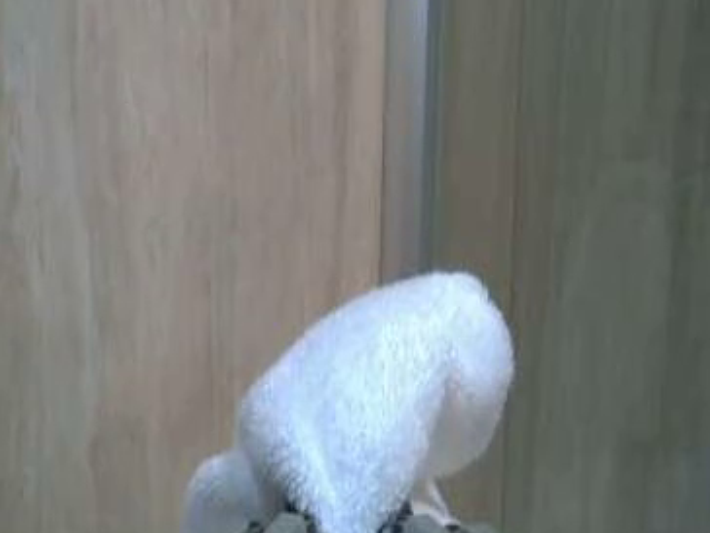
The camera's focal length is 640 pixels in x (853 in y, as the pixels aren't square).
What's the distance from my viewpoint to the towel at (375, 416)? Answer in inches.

Its depth is about 6.9 inches.

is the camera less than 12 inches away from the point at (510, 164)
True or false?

False

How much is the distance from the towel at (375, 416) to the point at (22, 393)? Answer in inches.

I get 8.2 inches.

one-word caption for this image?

Towel

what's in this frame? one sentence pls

A bunched-up, fuzzy white cloth sits at the bottom of the frame in front of wood-grain panels with a grey vertical strip between them.

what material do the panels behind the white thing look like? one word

Wood

